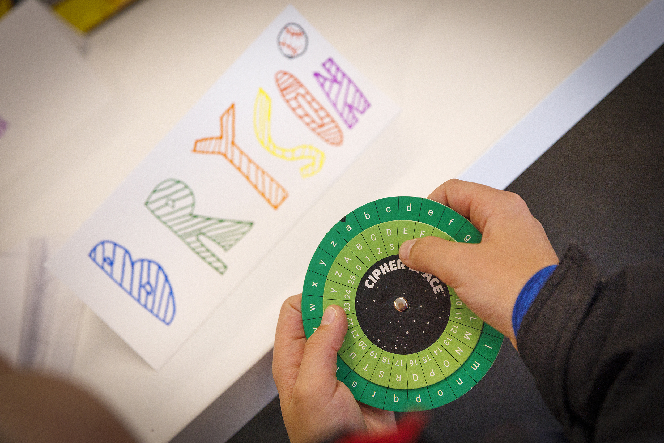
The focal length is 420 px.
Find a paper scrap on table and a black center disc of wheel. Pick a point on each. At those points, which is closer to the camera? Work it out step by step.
Paper scrap on table: at (222, 189), depth: about 31.4 cm
Black center disc of wheel: at (408, 321), depth: about 25.1 cm
Depths: 25.1 < 31.4
Answer: black center disc of wheel
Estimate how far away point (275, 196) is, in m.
0.316
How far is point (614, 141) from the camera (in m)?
0.451
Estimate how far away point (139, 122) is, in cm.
34.5
